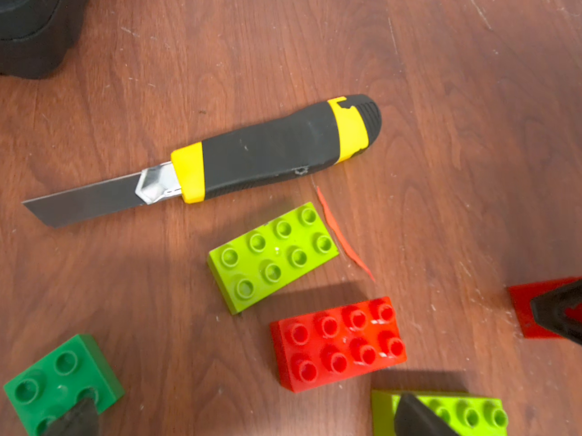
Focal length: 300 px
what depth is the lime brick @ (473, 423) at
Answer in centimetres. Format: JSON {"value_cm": 15.9}
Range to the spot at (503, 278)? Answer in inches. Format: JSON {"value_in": 8.7}
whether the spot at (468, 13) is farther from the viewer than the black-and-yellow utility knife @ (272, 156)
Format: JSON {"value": true}
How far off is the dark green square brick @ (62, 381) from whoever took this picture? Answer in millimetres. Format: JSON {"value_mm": 109}
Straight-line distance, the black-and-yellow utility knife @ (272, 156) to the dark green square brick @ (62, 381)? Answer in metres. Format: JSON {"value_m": 0.142}
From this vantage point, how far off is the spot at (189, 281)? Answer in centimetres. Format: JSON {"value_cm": 15.5}
